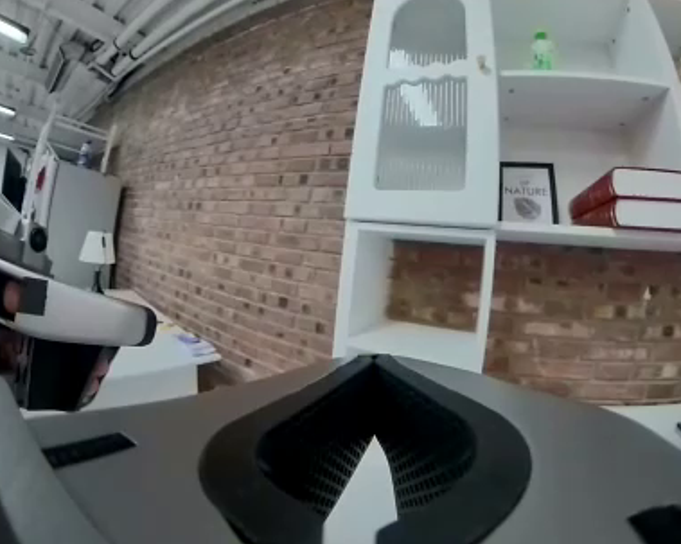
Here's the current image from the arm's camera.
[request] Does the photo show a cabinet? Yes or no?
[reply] yes
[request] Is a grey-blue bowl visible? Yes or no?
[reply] no
